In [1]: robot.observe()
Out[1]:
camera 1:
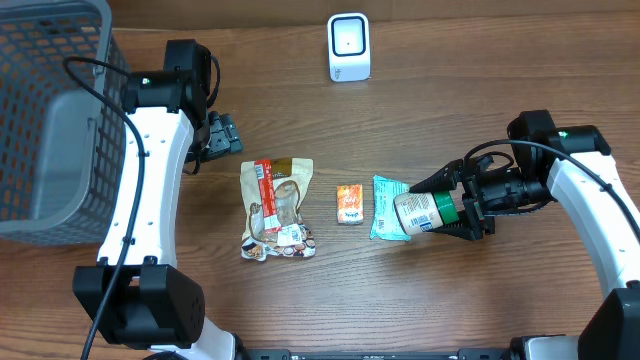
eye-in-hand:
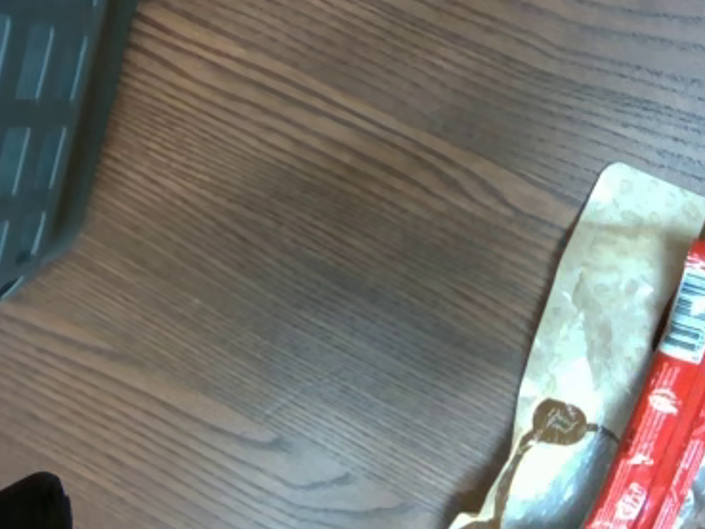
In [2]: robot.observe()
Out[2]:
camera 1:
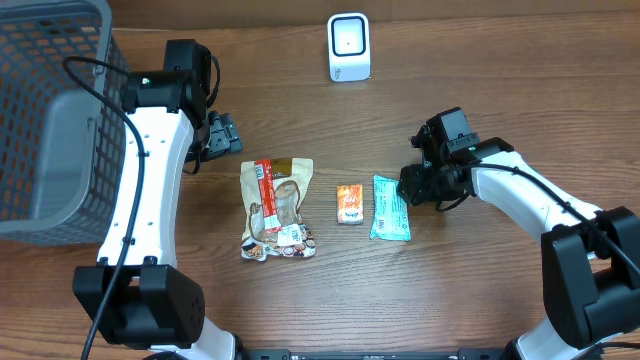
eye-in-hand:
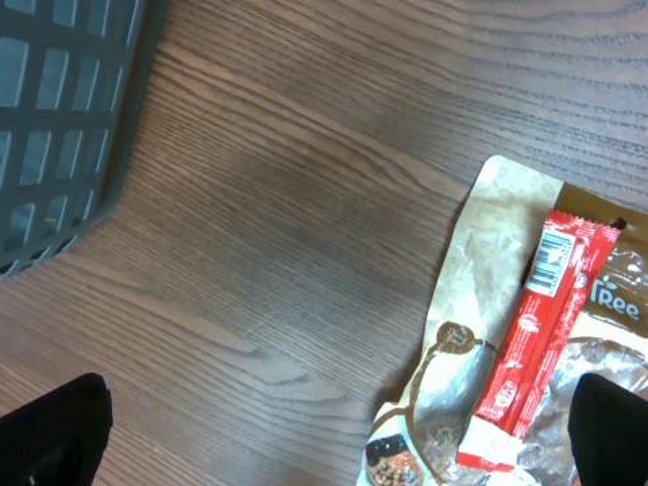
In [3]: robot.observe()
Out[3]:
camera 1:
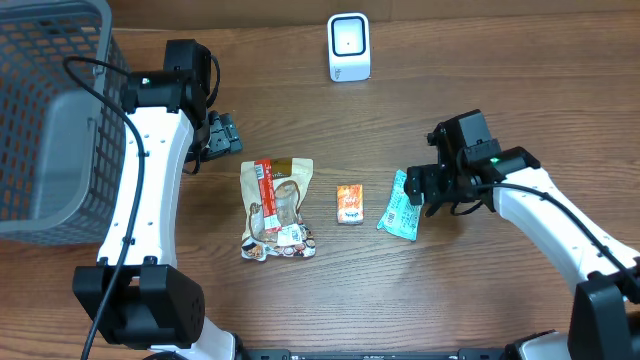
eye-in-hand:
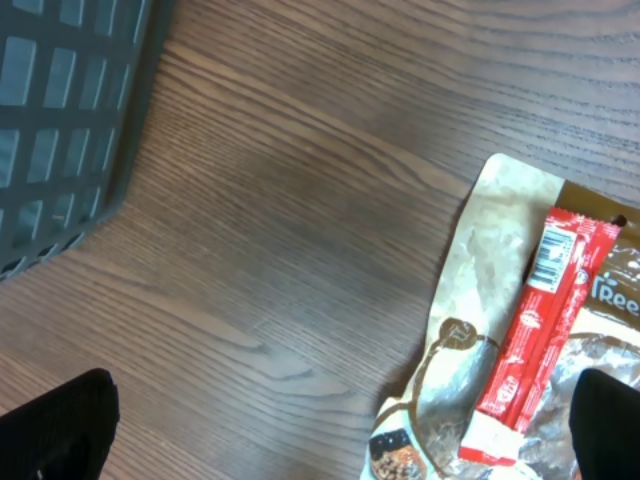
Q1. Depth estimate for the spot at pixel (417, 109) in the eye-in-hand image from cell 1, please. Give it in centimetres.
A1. 26.2

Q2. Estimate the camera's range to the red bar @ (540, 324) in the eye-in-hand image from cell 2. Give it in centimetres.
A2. 22.6

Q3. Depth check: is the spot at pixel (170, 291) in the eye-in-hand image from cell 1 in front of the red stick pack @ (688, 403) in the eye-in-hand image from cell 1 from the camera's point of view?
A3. Nope.

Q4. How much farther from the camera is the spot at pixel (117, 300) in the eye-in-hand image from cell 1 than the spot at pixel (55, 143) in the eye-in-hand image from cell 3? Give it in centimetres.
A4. 11.1

